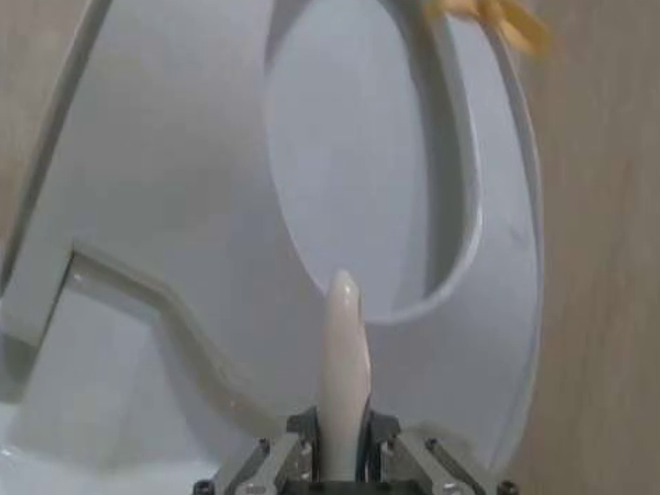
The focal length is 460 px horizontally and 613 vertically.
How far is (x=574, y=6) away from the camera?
0.919 m

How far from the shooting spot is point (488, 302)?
37.4 centimetres

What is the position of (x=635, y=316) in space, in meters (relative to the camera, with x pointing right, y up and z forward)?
(0.417, -0.071, 0.616)

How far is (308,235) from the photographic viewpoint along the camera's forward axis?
14.35 inches

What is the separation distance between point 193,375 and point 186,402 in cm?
1.3

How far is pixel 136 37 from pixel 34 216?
9.2 cm

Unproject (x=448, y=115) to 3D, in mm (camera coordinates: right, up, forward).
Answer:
(113, 95, 443)

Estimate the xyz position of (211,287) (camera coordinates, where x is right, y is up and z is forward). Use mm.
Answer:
(-72, -18, 270)

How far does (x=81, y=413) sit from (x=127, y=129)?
0.120 meters

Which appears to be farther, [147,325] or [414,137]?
[414,137]

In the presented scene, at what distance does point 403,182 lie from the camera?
1.449ft

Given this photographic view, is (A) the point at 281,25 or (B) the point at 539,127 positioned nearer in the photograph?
(A) the point at 281,25

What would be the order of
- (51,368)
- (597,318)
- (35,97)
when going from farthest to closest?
(597,318) > (35,97) > (51,368)

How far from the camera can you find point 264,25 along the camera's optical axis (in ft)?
0.995

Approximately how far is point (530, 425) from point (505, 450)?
34.8 centimetres

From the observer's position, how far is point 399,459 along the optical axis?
155 millimetres

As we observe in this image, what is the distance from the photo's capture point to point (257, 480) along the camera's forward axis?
0.126m

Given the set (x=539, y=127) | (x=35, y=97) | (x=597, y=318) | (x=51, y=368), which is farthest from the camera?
(x=539, y=127)

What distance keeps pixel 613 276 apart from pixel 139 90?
0.667m

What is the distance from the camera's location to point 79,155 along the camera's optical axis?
0.242 m

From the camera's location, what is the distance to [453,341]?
35.3cm

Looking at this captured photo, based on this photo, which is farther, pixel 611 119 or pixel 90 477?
pixel 611 119

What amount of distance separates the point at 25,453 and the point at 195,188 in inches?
5.42
